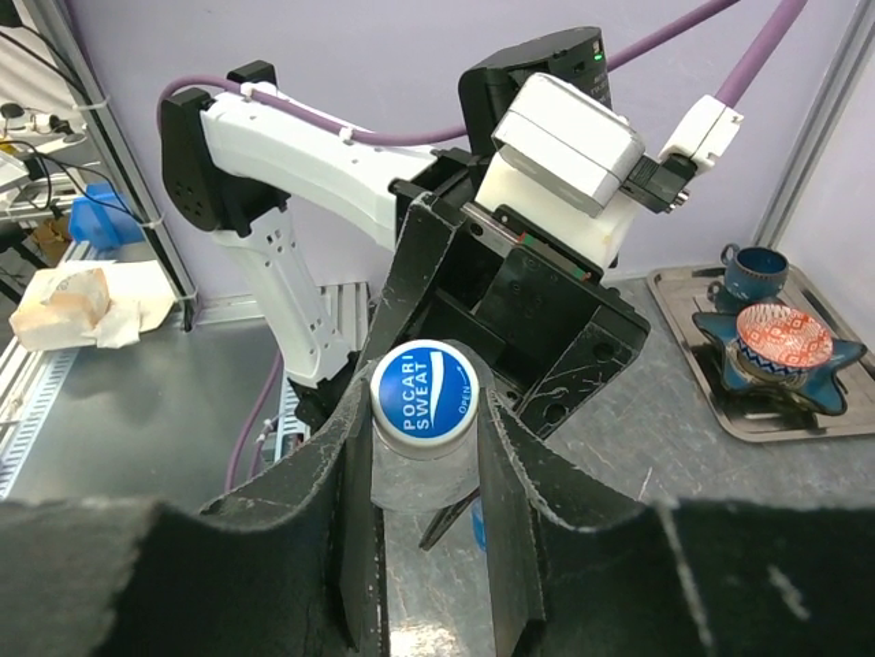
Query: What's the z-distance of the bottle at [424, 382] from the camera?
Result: Along the camera's viewing axis, the bottle at [424, 382] is 14.2cm out.
